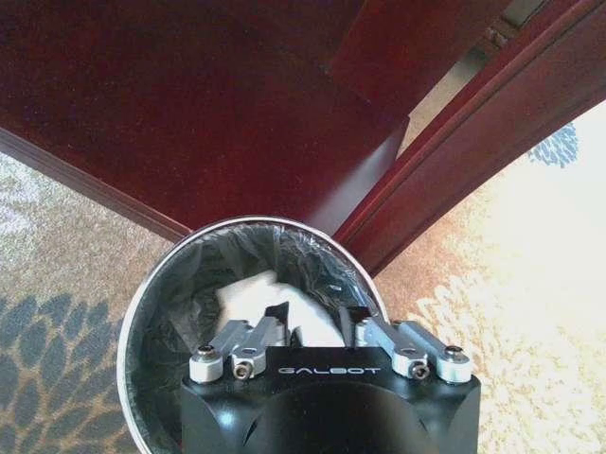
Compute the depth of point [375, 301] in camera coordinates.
About 36.1 cm from the camera.
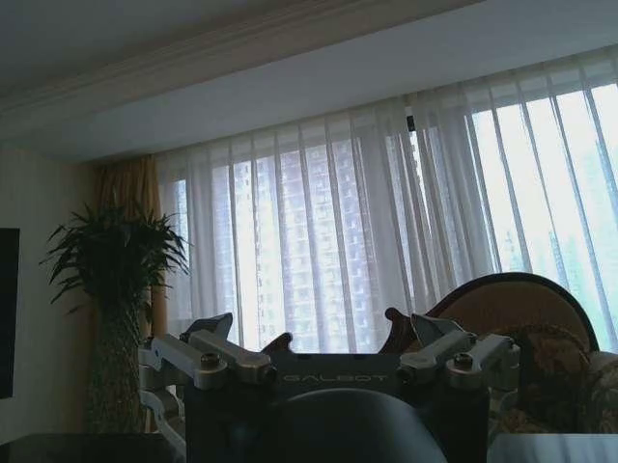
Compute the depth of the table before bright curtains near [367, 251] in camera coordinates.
About 243.4 cm from the camera.
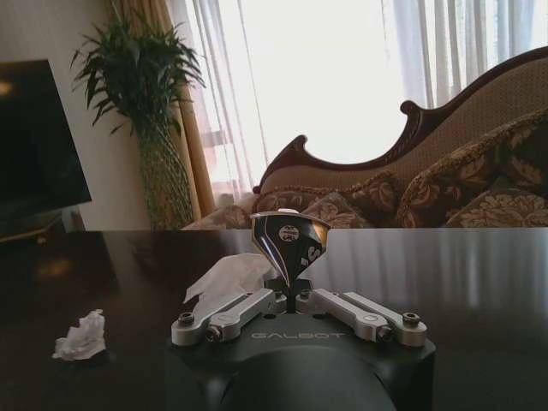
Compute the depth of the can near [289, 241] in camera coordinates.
About 22.8 cm from the camera.
